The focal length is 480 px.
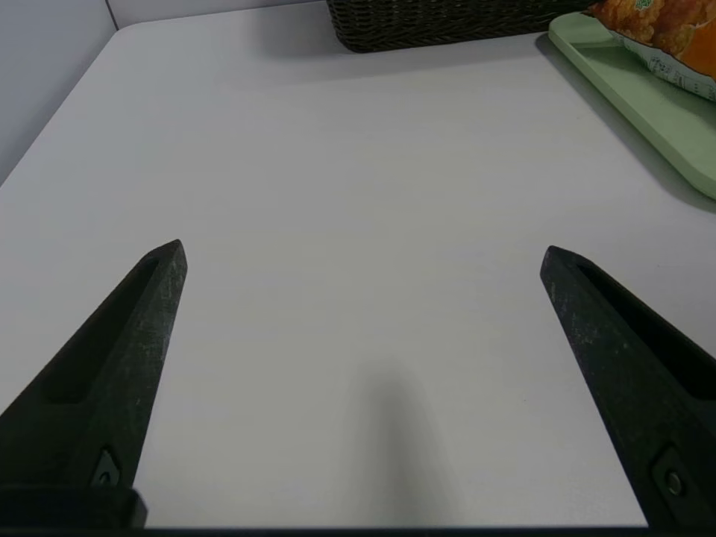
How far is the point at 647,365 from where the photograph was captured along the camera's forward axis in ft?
0.277

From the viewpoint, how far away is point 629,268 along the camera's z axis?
0.777 ft

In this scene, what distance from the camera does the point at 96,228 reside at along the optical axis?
11.22 inches

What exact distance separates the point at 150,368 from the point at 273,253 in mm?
169

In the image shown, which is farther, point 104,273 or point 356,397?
point 104,273

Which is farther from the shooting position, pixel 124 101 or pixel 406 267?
pixel 124 101

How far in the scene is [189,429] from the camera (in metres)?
0.189

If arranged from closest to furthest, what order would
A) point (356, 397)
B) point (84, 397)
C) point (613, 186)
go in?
point (84, 397) < point (356, 397) < point (613, 186)

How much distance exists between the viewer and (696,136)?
309 millimetres

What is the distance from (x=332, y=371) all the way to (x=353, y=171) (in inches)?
5.85

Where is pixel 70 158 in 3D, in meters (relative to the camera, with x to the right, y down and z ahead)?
(-0.217, -0.083, 0.346)

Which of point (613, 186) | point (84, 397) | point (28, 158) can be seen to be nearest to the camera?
point (84, 397)

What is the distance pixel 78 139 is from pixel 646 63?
0.438m

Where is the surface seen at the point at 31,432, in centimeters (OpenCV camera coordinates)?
(-4.7, 2.3, 6.5)

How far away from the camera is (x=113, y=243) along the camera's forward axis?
274 millimetres

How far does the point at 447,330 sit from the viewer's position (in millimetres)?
217

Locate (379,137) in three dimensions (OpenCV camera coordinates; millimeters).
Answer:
(14, -90, 335)

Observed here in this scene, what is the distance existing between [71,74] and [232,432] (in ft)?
1.425

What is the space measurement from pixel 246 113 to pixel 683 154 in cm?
29.1

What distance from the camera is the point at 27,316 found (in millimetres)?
236

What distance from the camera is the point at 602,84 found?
1.149ft

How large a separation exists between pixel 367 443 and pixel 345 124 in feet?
0.791

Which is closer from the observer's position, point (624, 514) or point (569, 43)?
point (624, 514)
